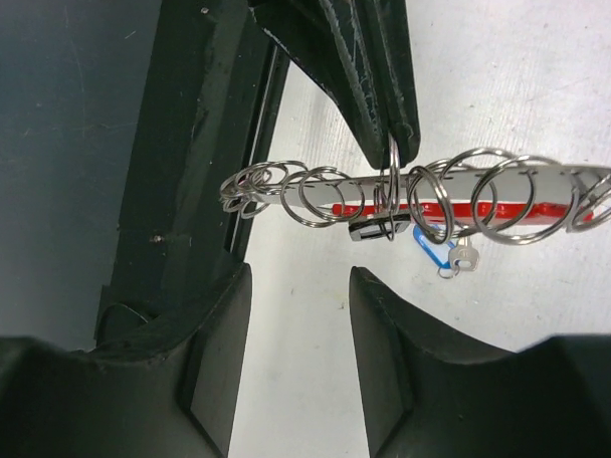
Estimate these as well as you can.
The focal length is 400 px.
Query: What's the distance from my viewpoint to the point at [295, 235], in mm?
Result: The depth is 381 mm.
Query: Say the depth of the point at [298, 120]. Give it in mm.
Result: It's 379 mm away.
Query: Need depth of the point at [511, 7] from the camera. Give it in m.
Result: The point at [511, 7] sits about 0.326 m away.
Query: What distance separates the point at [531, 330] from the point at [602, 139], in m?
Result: 0.164 m or so.
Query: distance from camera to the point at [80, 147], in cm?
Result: Estimated at 45.1 cm.
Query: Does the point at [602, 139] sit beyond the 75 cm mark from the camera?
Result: No
